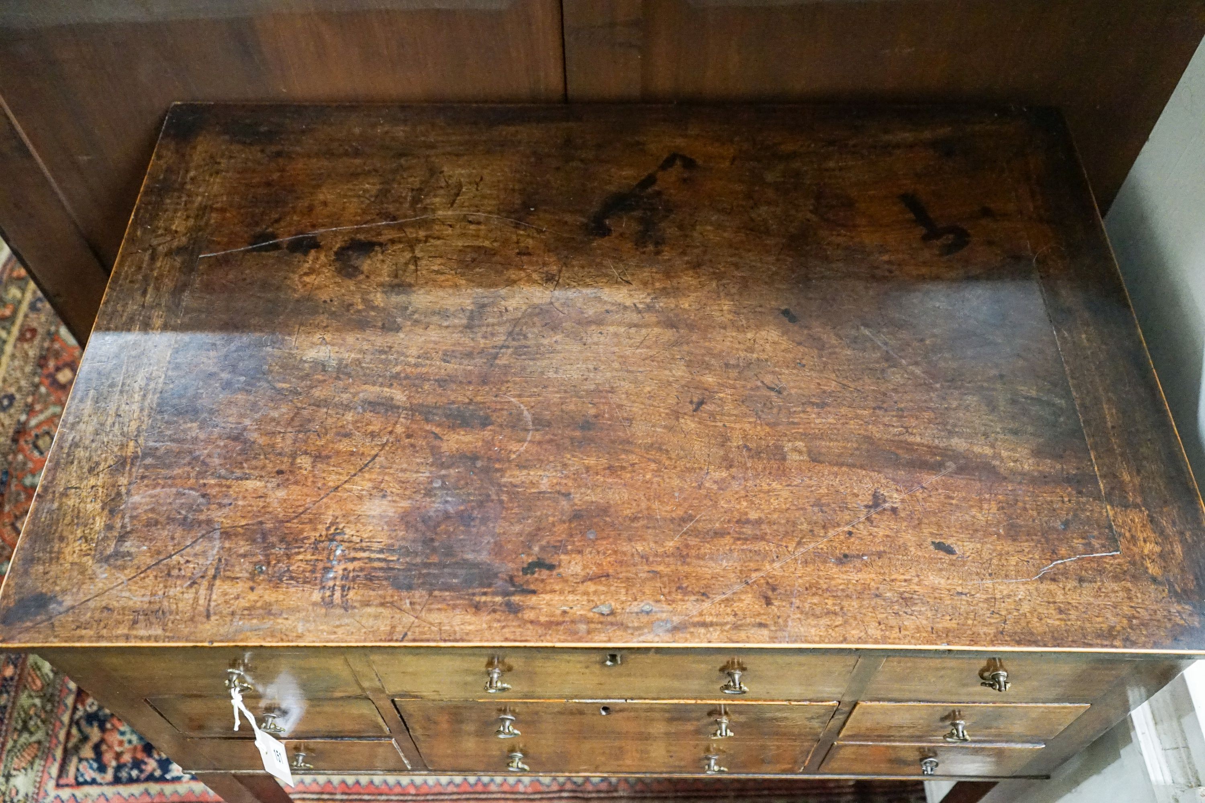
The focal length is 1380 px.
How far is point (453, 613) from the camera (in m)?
0.977
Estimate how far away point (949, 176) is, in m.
1.200
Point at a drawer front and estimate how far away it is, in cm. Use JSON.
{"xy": [613, 673], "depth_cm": 106.0}
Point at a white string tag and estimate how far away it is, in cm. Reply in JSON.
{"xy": [263, 742], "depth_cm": 113.6}
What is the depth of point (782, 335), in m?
1.107
